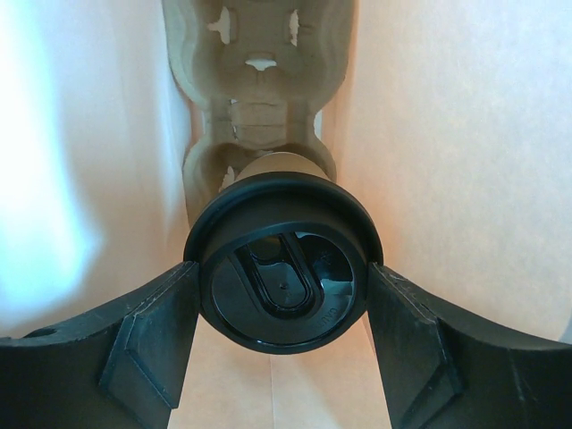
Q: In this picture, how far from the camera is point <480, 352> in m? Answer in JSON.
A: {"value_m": 0.064}
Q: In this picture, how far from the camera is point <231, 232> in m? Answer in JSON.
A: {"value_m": 0.120}
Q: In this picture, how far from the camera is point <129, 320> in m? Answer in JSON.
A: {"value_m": 0.085}
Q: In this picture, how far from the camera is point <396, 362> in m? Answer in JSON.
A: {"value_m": 0.110}
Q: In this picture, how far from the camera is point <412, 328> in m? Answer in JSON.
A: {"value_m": 0.096}
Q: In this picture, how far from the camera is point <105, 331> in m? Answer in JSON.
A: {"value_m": 0.074}
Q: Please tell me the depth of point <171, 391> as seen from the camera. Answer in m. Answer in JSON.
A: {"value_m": 0.113}
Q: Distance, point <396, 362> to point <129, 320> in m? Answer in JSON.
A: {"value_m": 0.080}
